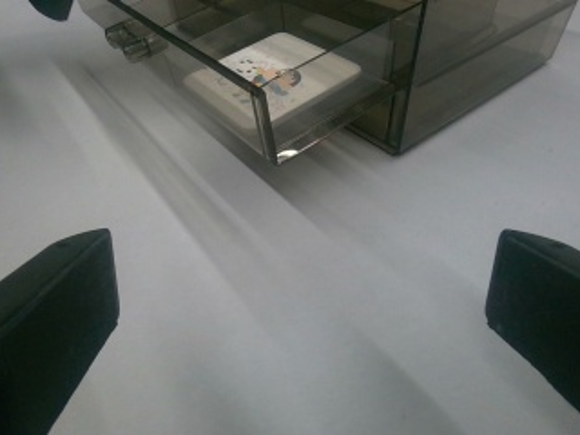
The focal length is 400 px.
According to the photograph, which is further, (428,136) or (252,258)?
(428,136)

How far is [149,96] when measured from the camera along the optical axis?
244mm

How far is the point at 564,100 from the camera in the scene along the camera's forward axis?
0.219 m

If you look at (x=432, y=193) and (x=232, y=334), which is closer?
(x=232, y=334)

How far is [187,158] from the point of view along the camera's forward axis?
0.199 metres

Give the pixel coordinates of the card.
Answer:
(270, 80)

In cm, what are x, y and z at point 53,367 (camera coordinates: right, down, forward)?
(-3.8, 2.4, 5.9)

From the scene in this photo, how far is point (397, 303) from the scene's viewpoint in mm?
138

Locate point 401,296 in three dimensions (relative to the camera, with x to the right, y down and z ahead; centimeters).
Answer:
(3.8, 2.7, 14.0)

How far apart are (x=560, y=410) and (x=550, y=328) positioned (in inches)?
2.14

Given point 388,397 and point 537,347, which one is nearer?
point 537,347

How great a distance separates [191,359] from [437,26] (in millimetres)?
150

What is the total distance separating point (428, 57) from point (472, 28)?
0.089ft

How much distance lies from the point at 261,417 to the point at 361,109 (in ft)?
0.382

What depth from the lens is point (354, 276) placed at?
0.481 feet

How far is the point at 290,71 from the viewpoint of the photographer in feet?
0.405

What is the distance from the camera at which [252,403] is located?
0.116 m

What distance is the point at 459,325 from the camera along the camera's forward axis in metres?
0.132
